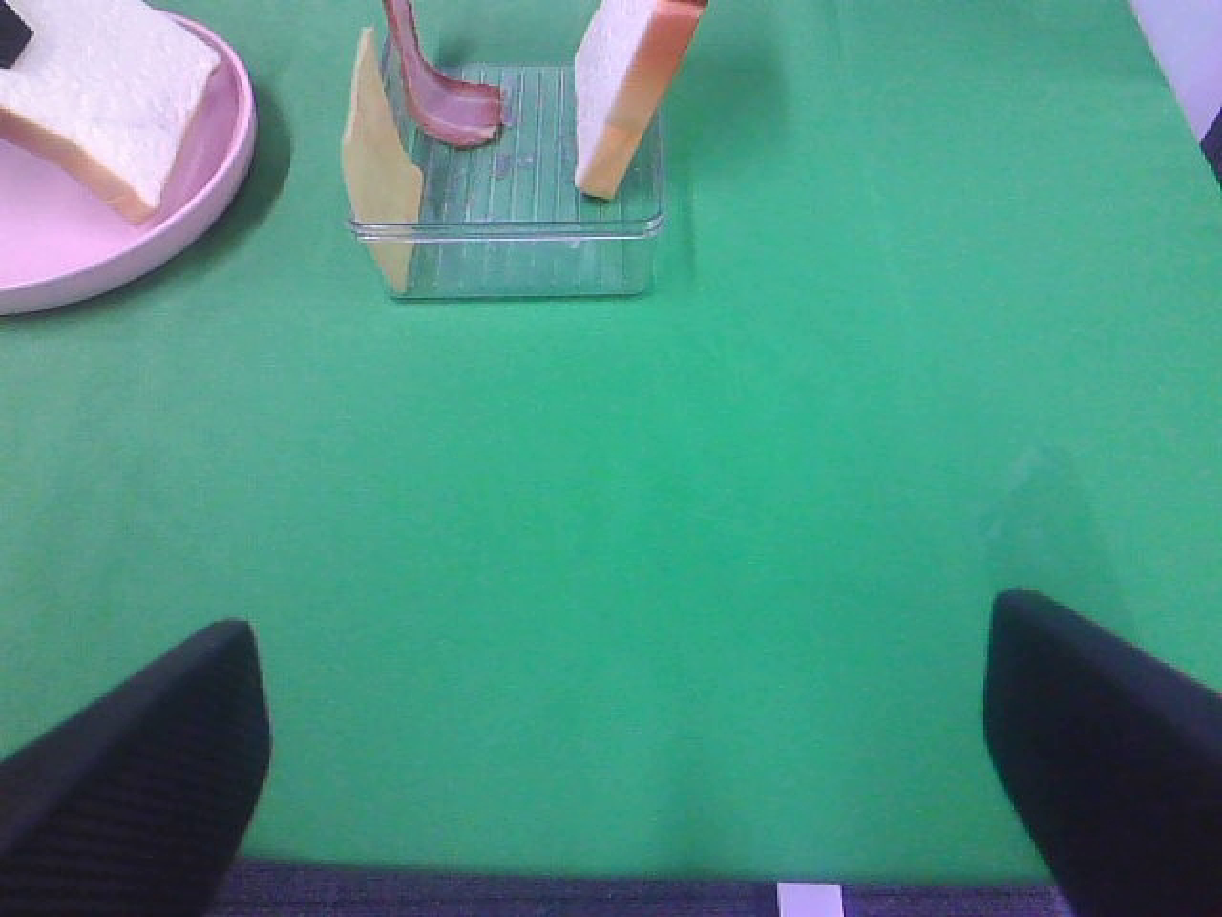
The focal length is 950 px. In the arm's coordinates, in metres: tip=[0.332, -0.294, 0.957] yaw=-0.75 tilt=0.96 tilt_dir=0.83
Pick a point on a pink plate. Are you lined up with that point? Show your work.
Pink plate: pixel (69, 249)
Where the gripper would land, going straight down: (606, 913)
Gap right in the image: about -0.246 m
Gap up in the image: about 0.278 m
Image right, in the arm's axes = (cos(yaw), sin(yaw)) = (cos(-0.75), sin(-0.75)) = (0.732, -0.682)
Image up, in the arm's axes = (-sin(yaw), cos(yaw)) = (0.682, 0.732)
Move = gap right * image right + gap up * image up = -0.246 * (0.732, -0.682) + 0.278 * (0.682, 0.732) = (0.010, 0.371) m
Goal = tip + move = (0.332, -0.294) + (0.010, 0.371) = (0.342, 0.077) m
Distance to move = sqrt(0.010^2 + 0.371^2) = 0.371 m
Lined up (within 0.02 m)? 0.371 >= 0.02, so no
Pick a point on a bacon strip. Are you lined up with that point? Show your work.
Bacon strip: pixel (455, 113)
Where the gripper would land, going straight down: (606, 913)
Gap right in the image: about -0.077 m
Gap up in the image: about 0.374 m
Image right, in the arm's axes = (cos(yaw), sin(yaw)) = (cos(-0.75), sin(-0.75)) = (0.732, -0.682)
Image up, in the arm's axes = (-sin(yaw), cos(yaw)) = (0.682, 0.732)
Move = gap right * image right + gap up * image up = -0.077 * (0.732, -0.682) + 0.374 * (0.682, 0.732) = (0.199, 0.326) m
Goal = tip + move = (0.332, -0.294) + (0.199, 0.326) = (0.531, 0.032) m
Distance to move = sqrt(0.199^2 + 0.326^2) = 0.382 m
Lined up (within 0.02 m)? 0.382 >= 0.02, so no
